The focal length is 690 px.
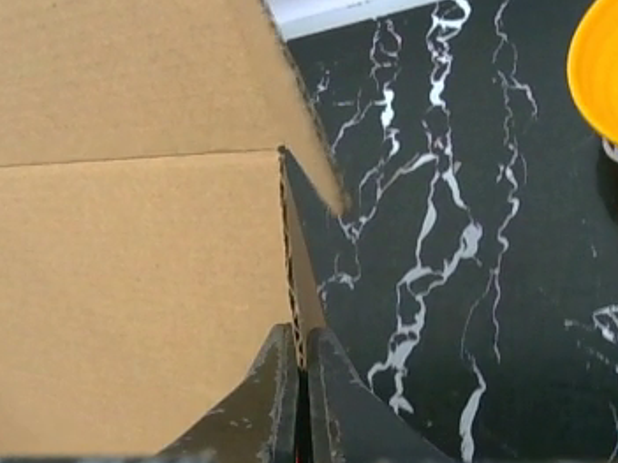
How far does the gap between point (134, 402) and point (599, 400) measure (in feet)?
0.660

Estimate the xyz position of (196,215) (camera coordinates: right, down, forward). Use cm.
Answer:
(-2.8, -0.4, 17.5)

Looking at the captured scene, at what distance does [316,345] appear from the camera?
13.0 cm

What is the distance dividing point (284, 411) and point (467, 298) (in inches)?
10.77

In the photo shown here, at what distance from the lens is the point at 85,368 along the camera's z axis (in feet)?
0.800

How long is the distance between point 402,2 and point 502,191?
18.0 cm

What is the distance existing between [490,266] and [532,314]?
35 mm

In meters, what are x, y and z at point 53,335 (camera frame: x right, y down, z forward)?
(-0.091, 0.037, 0.244)

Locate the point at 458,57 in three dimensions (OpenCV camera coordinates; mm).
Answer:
(94, -109, 436)

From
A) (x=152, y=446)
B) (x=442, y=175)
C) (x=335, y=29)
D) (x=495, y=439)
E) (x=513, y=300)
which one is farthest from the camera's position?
(x=335, y=29)

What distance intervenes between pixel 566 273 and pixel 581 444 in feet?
0.273

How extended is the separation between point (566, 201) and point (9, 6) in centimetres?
28.3

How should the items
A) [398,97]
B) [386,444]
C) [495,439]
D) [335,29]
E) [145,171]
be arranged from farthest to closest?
1. [335,29]
2. [398,97]
3. [495,439]
4. [145,171]
5. [386,444]

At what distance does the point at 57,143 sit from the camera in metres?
0.188

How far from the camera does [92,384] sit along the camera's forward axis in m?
0.247

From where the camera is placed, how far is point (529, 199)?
36.6cm

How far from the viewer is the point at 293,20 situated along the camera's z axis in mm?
534

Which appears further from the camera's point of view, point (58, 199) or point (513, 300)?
point (513, 300)

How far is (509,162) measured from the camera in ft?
1.255

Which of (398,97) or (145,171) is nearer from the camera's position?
(145,171)

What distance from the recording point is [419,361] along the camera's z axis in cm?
35.2

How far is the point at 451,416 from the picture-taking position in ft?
1.087

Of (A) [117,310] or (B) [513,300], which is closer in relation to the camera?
(A) [117,310]
